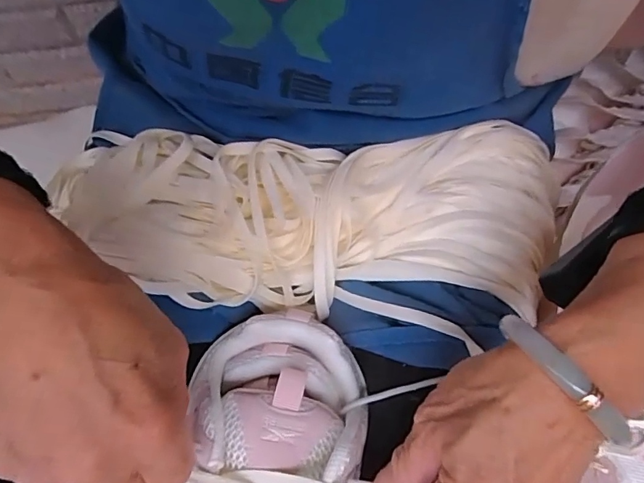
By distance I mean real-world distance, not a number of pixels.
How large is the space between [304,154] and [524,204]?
161mm

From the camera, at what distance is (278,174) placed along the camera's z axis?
1.061ft

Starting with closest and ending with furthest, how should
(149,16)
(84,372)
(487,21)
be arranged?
1. (84,372)
2. (487,21)
3. (149,16)

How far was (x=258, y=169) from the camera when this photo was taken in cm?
31.8

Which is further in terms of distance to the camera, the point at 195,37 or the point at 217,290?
the point at 217,290

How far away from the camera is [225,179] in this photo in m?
0.314

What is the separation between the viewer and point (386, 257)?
327mm

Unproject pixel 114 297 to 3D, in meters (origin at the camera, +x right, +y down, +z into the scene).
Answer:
(-0.081, 0.022, 0.198)

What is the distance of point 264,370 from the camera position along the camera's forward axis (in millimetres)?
302

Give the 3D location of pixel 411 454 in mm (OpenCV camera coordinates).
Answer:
(40, 94, 213)

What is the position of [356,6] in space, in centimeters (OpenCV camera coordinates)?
(1.7, -11.5, 23.8)

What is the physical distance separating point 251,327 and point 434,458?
0.459ft

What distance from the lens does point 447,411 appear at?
7.91 inches

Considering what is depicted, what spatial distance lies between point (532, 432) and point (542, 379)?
0.82 inches

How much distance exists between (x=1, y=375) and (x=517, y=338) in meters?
0.196

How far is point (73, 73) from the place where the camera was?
787mm

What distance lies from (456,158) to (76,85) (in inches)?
27.76

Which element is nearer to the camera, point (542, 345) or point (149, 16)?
point (542, 345)

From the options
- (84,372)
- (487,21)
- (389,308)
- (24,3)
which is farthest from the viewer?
(24,3)

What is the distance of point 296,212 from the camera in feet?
1.054

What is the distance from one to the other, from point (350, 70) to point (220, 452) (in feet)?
0.708

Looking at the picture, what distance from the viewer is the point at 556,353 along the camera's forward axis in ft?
0.596
